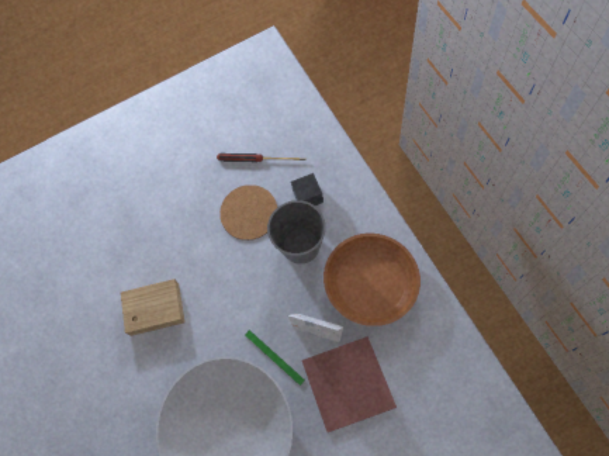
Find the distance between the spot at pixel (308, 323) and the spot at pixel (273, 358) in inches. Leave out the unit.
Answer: 3.8
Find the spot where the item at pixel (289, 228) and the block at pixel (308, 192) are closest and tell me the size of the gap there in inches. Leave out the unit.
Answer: 0.8
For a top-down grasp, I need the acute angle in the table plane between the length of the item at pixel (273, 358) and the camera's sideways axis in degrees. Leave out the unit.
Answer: 40
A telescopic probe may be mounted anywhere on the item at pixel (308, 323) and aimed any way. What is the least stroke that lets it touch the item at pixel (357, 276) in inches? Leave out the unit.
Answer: 0.5
